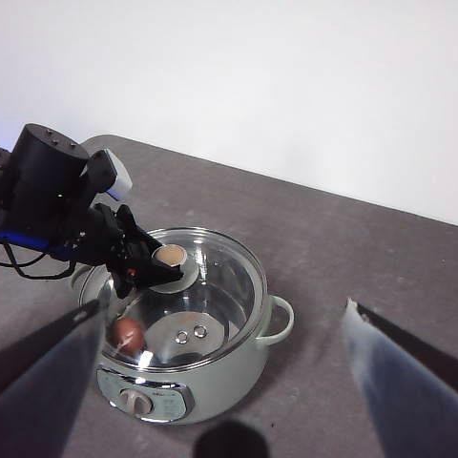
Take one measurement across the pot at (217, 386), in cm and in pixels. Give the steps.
True size ≈ 24.8 cm
Edges: (96, 385), (263, 268)
Apparent size = √((263 - 96)² + (385 - 268)²) = 204 px
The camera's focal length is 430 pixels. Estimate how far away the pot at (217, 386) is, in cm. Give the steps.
Depth = focal length · true size / apparent size = 430 · 24.8 / 204 = 52.3 cm
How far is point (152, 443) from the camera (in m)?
0.533
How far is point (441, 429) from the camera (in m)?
0.080
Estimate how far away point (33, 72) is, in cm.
119.0
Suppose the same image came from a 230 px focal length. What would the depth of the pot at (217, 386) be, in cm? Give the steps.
Depth = focal length · true size / apparent size = 230 · 24.8 / 204 = 28.0 cm
